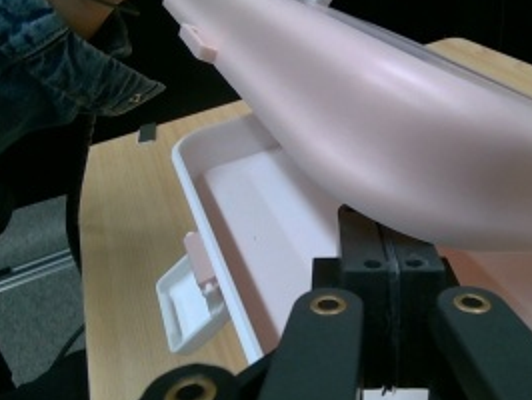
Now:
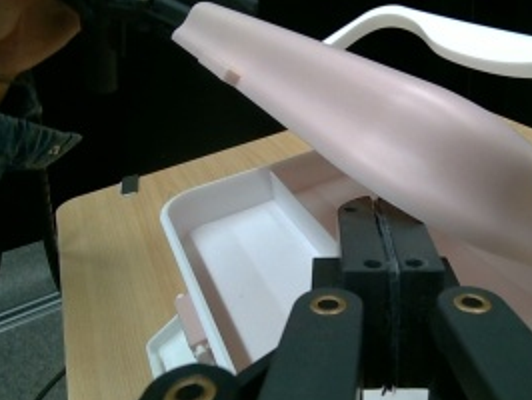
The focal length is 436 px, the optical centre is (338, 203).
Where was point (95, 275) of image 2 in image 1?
[112, 221]
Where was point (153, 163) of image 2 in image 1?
[173, 117]
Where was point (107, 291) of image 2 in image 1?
[124, 236]
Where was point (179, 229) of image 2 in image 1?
[191, 167]
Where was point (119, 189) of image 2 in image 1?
[136, 137]
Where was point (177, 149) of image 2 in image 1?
[197, 102]
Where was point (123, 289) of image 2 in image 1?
[139, 235]
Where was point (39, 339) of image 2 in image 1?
[68, 287]
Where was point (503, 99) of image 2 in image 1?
out of view
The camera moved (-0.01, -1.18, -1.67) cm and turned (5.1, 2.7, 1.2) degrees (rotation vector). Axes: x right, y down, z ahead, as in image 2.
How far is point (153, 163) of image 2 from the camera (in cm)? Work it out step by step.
In image 1: (173, 117)
Lens distortion: small
Corrected for the turn = (173, 117) rotated by (-5.1, -2.7, -1.2) degrees = (150, 159)
Parallax in y = 159 − 163 = -4 px, too small to triangulate
Estimated depth ≈ 129.4 cm
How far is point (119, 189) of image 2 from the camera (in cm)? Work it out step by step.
In image 1: (136, 137)
Lens distortion: small
Corrected for the turn = (136, 137) rotated by (-5.1, -2.7, -1.2) degrees = (111, 180)
Parallax in y = 180 − 189 = -9 px, too small to triangulate
Estimated depth ≈ 55.8 cm
